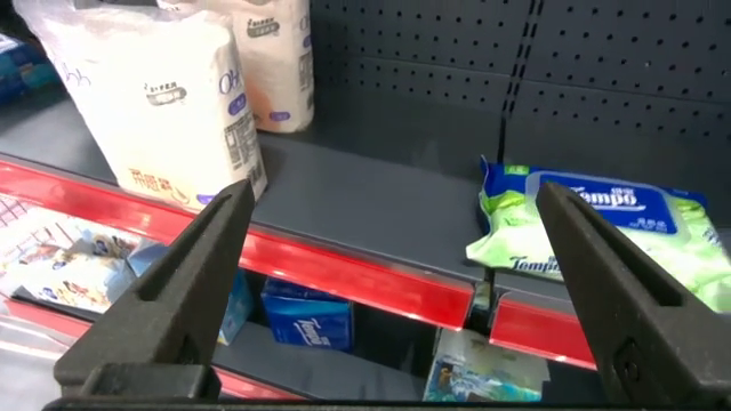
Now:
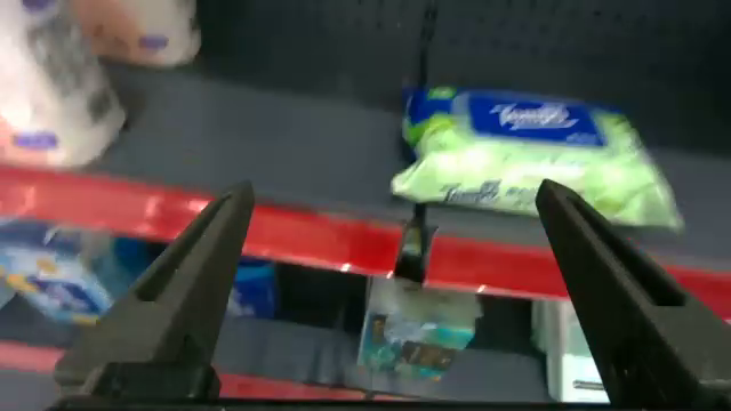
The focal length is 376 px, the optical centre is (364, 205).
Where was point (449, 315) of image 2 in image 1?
[515, 374]
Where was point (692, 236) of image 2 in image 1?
out of view
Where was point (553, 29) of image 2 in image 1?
[637, 105]
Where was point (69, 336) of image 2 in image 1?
hidden
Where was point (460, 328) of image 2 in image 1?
[527, 388]
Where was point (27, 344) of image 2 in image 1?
hidden
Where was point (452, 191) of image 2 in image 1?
[521, 260]
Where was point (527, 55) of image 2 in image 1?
[609, 128]
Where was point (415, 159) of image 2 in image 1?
[488, 230]
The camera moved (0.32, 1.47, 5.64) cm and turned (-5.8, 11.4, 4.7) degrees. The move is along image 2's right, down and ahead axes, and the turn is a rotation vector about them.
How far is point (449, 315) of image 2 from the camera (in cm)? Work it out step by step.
In image 1: (515, 374)
Lens distortion: small
Without the rotation = (515, 374) rotated by (5.8, -11.4, -4.7) degrees = (440, 313)
Parallax in x = 440 − 449 = -9 px, too small to triangulate
Estimated depth ≈ 45.5 cm
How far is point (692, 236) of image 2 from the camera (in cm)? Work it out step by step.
In image 1: out of view, so can't triangulate
Estimated depth ≈ 28.5 cm
